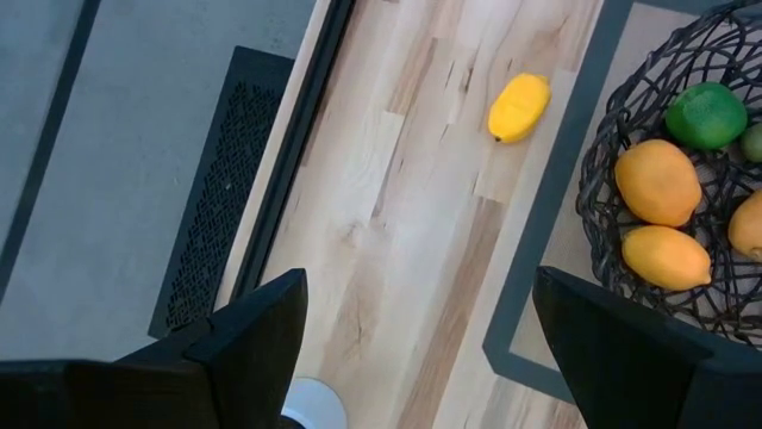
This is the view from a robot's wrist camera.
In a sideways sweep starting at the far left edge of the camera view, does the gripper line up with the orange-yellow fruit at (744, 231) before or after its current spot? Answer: after
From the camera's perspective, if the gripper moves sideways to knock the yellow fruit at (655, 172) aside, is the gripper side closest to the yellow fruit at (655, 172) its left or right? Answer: right
